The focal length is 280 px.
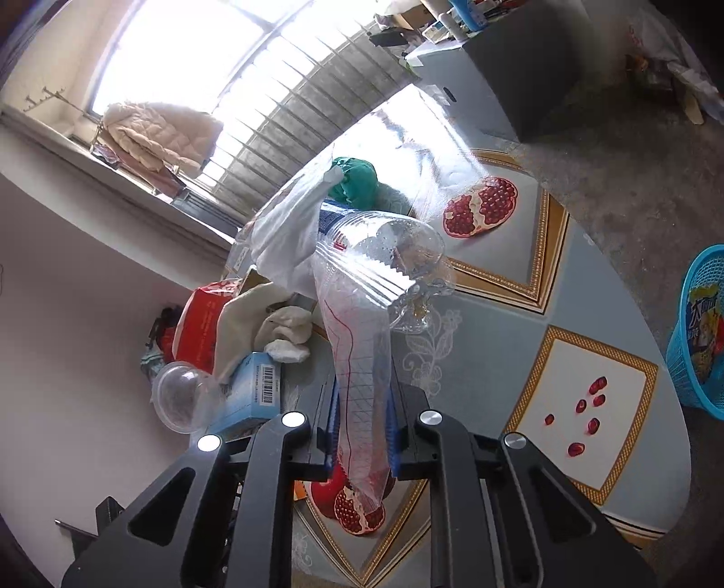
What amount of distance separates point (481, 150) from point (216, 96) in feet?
7.605

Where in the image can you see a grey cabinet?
(498, 77)

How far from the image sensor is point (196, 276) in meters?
1.228

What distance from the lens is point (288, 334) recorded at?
25.4cm

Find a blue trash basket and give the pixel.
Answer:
(699, 330)

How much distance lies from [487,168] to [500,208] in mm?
47

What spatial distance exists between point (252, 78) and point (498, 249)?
7.445ft

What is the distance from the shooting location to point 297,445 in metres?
0.072

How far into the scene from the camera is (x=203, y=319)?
1.001 feet

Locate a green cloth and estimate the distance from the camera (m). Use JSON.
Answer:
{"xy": [355, 179], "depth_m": 0.238}

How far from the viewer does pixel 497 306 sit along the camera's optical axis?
14.2 cm

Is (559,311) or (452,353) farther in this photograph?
(452,353)

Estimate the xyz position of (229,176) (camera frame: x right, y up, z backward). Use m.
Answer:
(-1.142, 1.087, -2.111)

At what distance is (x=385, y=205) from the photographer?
25.9cm

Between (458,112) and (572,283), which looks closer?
(572,283)

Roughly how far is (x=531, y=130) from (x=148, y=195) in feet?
5.354

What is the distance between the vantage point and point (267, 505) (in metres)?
0.047

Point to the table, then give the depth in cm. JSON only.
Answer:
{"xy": [588, 385], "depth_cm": 9.0}

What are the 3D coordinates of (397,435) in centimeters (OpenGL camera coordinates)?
(1.2, -4.0, -7.5)

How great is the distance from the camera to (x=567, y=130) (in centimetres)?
59.7

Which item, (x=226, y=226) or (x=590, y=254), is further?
(x=226, y=226)
